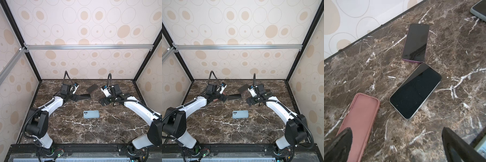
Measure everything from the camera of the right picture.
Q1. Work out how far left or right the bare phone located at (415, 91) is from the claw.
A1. 0.049 metres right.

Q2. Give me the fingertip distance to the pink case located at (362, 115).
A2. 0.172 metres.

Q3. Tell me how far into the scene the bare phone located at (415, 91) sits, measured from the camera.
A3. 0.238 metres.

